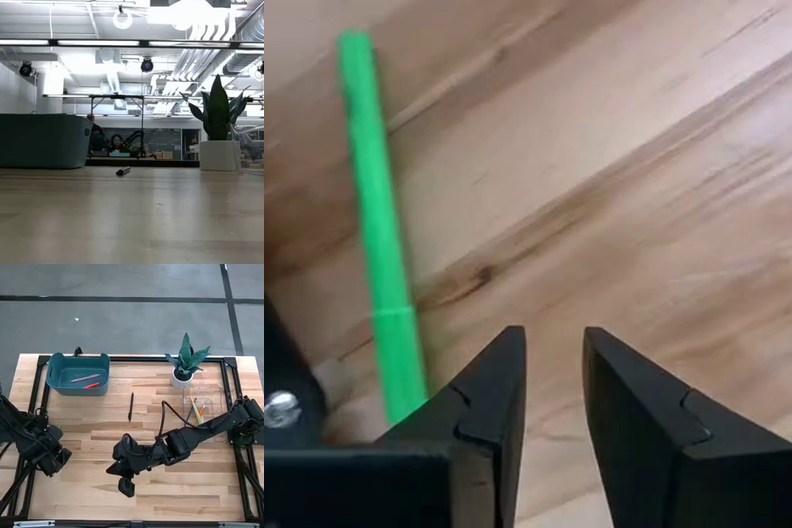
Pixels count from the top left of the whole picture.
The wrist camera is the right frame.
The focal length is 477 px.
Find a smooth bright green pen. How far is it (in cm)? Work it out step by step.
Position in the image: (382, 300)
Edges: (360, 229), (399, 223)
Size in the image = √((399 − 360)² + (229 − 223)²) = 39 px
True size ≈ 1.0 cm
Depth = focal length × true size / size in the image = 477 × 1.0 / 39 = 12.2 cm
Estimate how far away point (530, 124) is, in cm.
13.0
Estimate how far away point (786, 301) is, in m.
0.127
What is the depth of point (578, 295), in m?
0.133
